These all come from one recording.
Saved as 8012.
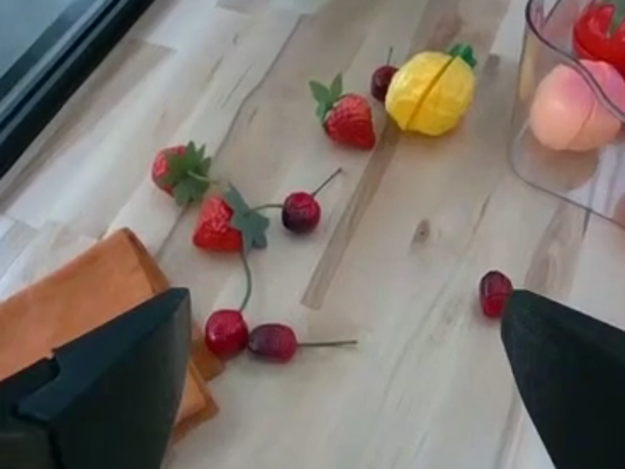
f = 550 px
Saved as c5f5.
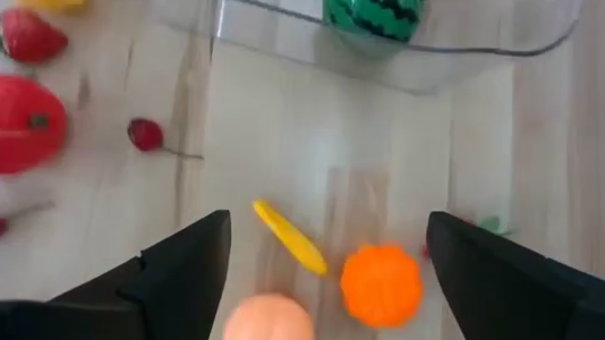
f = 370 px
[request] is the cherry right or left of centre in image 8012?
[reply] right
